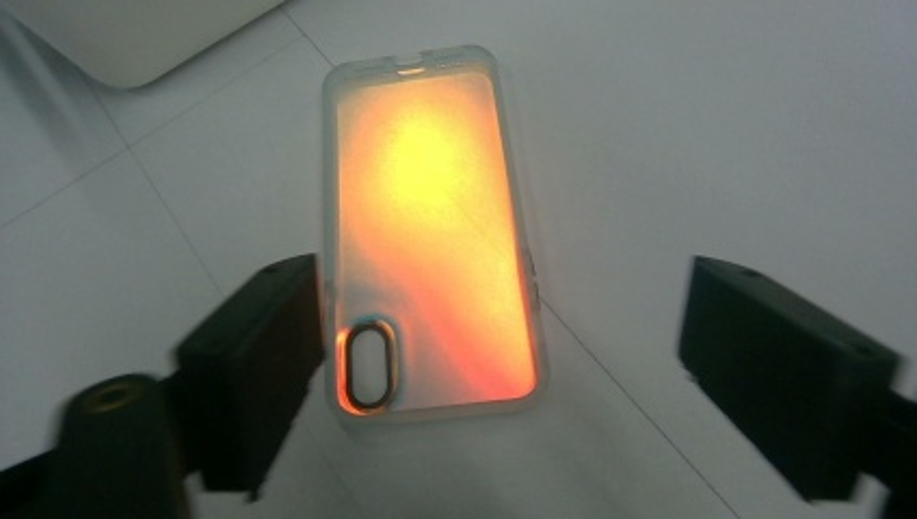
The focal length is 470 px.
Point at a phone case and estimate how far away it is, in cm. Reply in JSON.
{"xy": [431, 288], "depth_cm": 17.5}
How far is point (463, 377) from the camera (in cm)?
16.4
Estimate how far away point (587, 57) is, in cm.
20.5
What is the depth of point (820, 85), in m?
0.19
